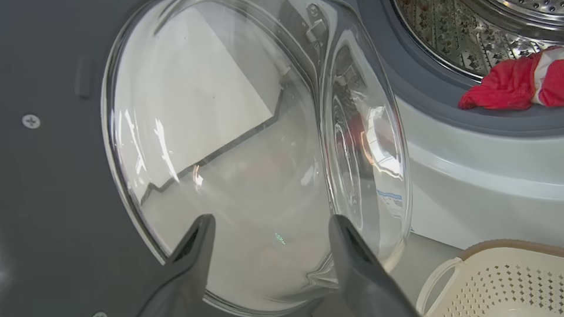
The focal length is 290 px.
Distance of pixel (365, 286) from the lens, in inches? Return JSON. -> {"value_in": 2.9}
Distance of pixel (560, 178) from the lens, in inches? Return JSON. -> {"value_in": 13.1}
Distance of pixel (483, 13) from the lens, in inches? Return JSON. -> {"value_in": 23.7}
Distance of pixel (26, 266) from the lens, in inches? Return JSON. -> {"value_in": 4.5}
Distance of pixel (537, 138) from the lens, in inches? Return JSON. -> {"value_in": 12.9}
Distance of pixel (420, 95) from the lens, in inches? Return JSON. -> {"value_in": 16.0}
